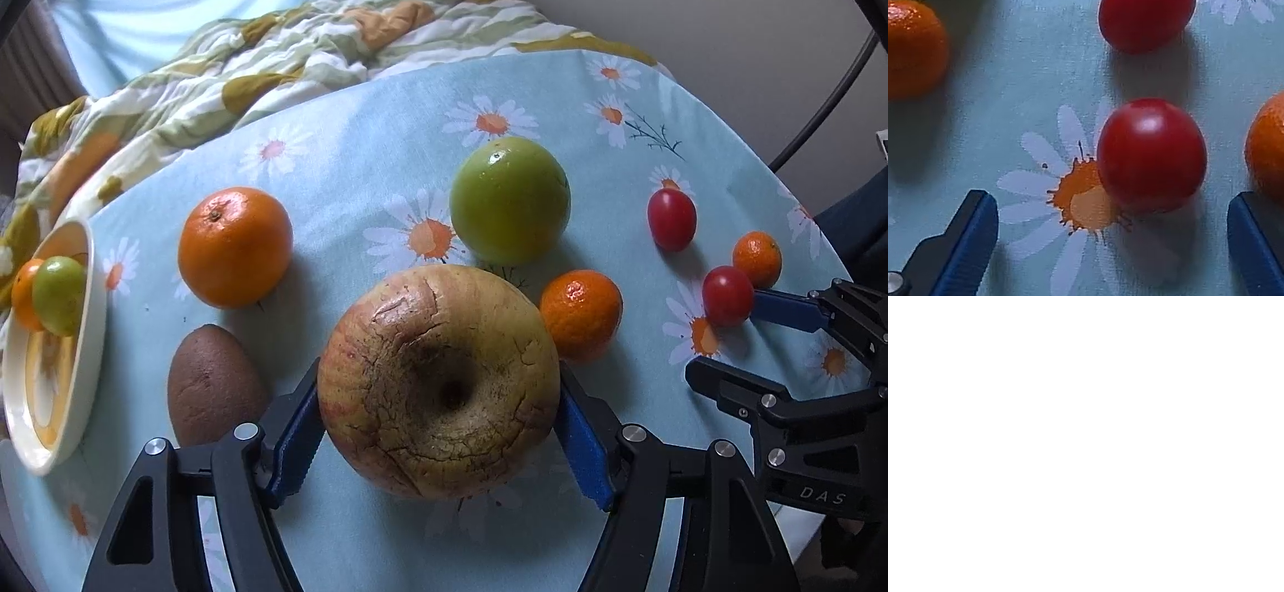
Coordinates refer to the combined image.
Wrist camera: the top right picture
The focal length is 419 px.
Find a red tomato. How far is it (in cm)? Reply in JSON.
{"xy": [1151, 153], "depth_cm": 10.9}
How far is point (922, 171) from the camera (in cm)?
13.7
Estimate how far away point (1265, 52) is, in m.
0.144
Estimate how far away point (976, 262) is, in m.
0.093
